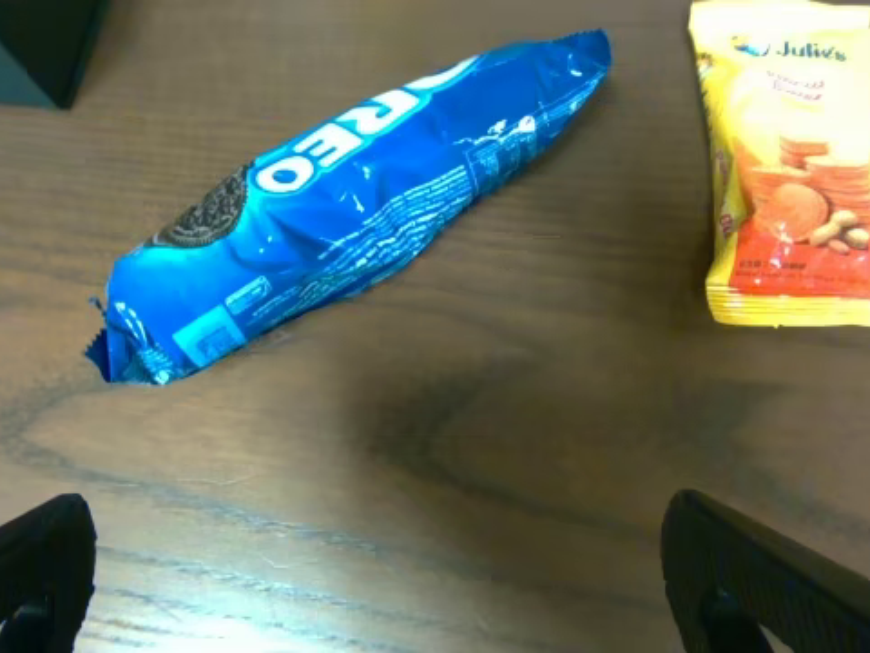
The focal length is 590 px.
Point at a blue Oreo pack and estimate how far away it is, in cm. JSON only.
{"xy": [325, 214], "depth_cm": 17.8}
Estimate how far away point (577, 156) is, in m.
0.22
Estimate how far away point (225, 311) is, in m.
0.17
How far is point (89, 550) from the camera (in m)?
0.10
